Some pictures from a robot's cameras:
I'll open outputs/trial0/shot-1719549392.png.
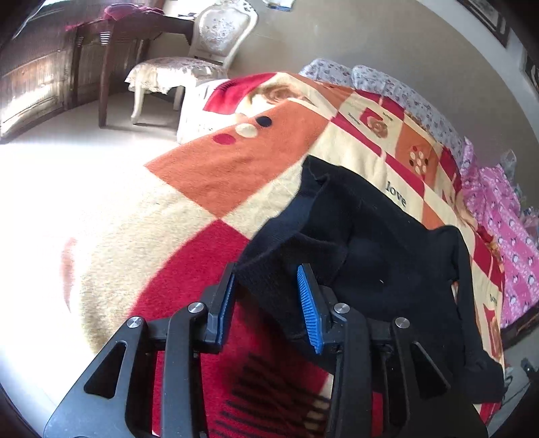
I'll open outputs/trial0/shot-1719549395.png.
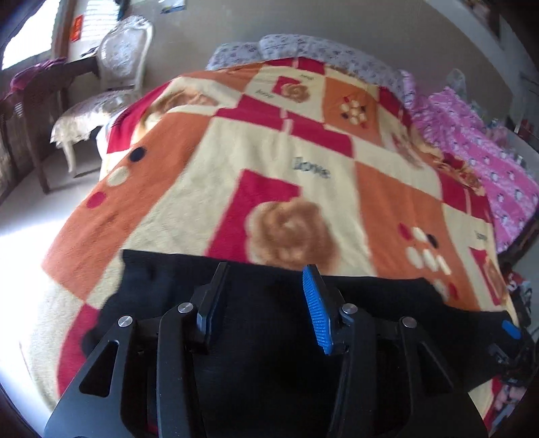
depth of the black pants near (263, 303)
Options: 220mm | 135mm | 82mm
135mm
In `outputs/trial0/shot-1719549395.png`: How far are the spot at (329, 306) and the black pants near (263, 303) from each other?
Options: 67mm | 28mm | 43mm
67mm
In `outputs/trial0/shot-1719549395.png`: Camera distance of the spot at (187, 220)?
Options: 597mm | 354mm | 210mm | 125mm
210mm
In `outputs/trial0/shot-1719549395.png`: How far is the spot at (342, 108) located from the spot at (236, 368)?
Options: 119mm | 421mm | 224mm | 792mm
792mm
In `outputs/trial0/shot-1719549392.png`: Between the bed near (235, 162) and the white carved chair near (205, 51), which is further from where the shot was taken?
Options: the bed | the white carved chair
the white carved chair
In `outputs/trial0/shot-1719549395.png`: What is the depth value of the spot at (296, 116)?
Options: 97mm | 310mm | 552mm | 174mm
552mm
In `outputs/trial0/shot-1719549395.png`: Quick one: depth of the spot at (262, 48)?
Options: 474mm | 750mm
750mm
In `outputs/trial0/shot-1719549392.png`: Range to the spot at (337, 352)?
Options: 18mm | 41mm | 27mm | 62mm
62mm
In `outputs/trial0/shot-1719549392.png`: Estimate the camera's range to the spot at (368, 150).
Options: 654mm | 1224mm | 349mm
349mm
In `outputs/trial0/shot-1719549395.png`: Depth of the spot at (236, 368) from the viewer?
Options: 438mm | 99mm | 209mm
99mm
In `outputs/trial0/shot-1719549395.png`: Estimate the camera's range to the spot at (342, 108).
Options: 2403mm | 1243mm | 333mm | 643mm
643mm
